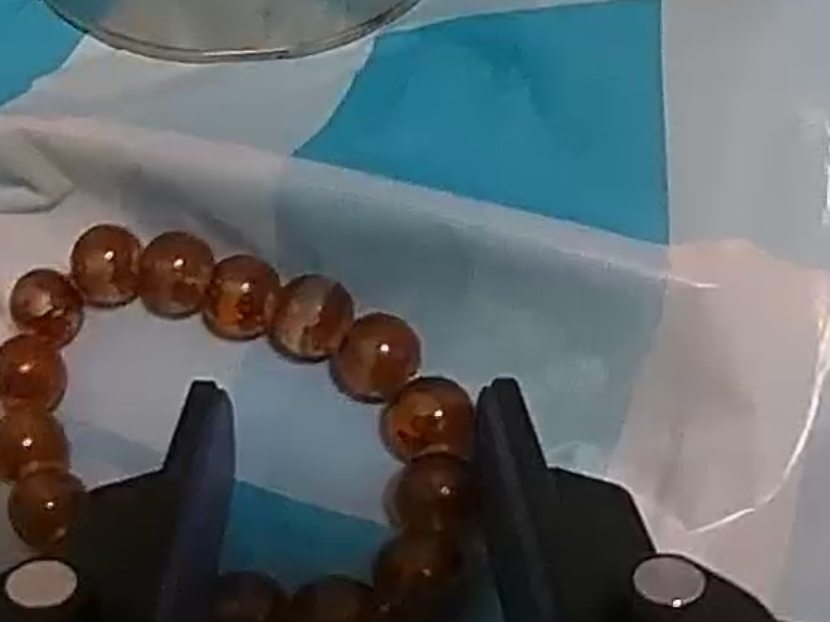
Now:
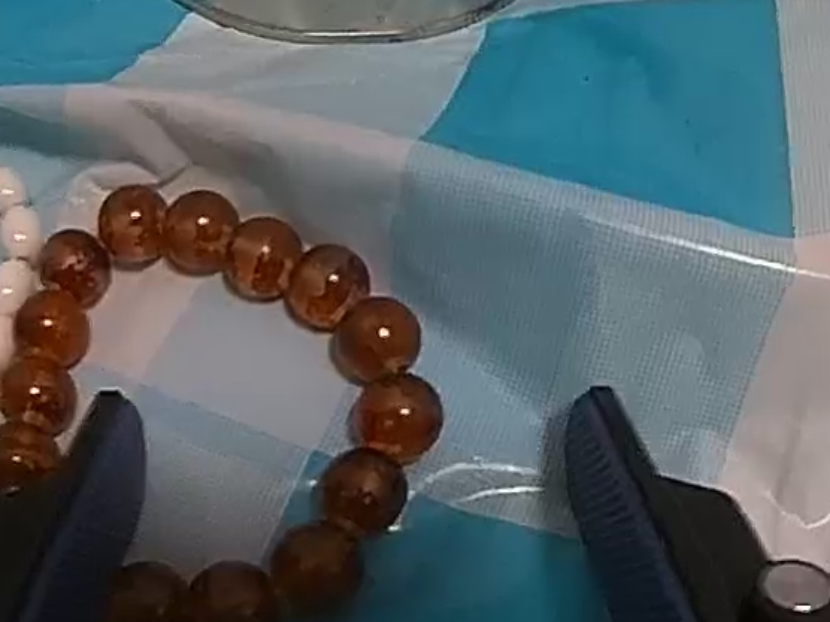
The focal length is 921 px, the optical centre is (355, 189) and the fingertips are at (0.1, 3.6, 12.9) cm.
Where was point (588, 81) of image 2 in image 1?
[471, 91]
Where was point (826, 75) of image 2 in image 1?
[708, 78]
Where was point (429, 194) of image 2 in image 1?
[302, 210]
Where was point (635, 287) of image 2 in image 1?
[512, 296]
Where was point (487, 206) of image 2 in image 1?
[361, 220]
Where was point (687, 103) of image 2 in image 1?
[568, 111]
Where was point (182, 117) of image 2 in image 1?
[64, 142]
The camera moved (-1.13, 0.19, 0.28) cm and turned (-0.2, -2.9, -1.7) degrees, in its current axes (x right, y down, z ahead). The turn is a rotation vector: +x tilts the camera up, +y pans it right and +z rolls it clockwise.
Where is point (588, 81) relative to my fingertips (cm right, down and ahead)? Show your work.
In image 1: (471, 91)
Lens distortion: too large to triangulate
Estimated depth ≈ 14.8 cm
Right of the camera ≈ 3.9 cm
Down from the camera ≈ -1.8 cm
Offset = (right, down, depth) − fingertips = (3.9, -1.8, 14.8) − (0.1, 3.6, 12.9) = (3.8, -5.4, 1.9) cm
If I closed now, would that point be between the fingertips? no
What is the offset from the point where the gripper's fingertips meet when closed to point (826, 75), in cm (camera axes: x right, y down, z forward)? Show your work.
In image 1: (708, 78)
Lens distortion: too large to triangulate
Estimated depth ≈ 13.2 cm
Right of the camera ≈ 7.5 cm
Down from the camera ≈ -1.8 cm
Offset = (right, down, depth) − fingertips = (7.5, -1.8, 13.2) − (0.1, 3.6, 12.9) = (7.4, -5.4, 0.3) cm
If I closed now, would that point be between the fingertips? no
